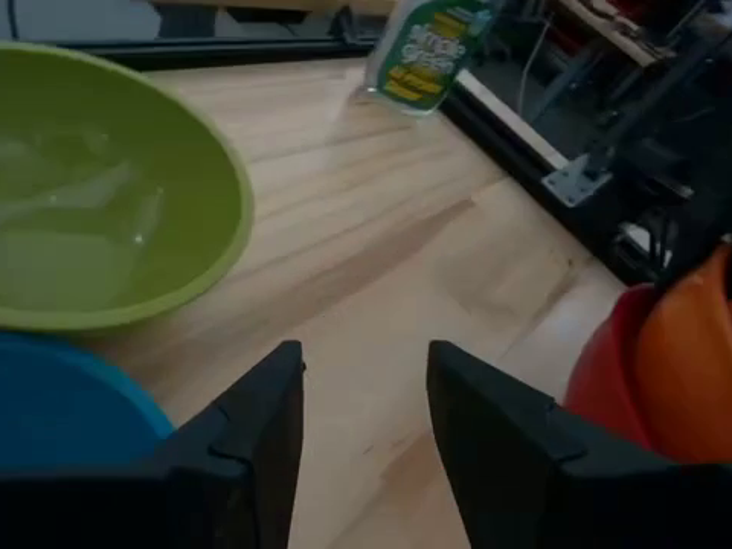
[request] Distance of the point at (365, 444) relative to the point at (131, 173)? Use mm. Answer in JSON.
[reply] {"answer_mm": 233}
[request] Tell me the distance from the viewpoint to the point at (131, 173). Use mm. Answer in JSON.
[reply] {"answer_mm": 313}
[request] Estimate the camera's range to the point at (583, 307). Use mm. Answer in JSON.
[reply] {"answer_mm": 565}
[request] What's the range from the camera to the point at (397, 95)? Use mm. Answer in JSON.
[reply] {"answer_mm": 612}
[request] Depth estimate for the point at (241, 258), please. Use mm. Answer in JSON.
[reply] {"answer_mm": 361}
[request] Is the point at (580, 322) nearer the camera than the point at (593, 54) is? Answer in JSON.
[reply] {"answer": true}
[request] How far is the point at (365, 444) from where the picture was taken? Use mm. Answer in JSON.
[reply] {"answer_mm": 318}
